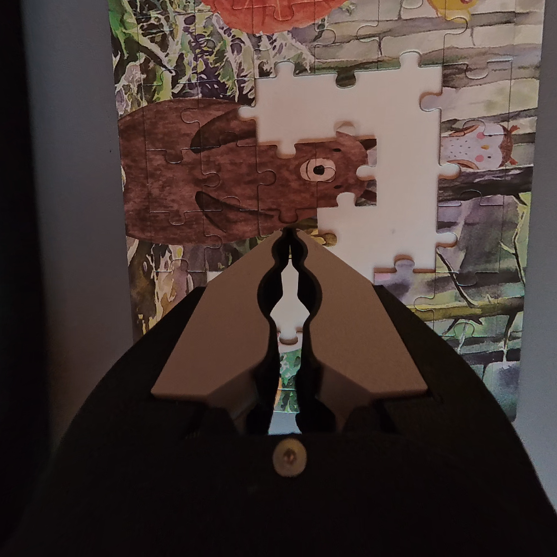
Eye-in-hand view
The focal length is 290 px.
In terms of distance from the camera, does the point at (527, 92) exceed the point at (402, 358)? yes
In terms of distance from the camera, does the point at (162, 205) exceed the point at (304, 464)? yes
In terms of distance from the camera, does the point at (313, 403) exceed the point at (356, 67)? yes
I'd like to know the distance between the point at (304, 464) and the point at (527, 92). 183 millimetres
Along the viewing direction, how far away is the point at (211, 252)? 165 millimetres
What is the distance between the point at (356, 67) and the point at (211, 252), measured point to point? 122 millimetres
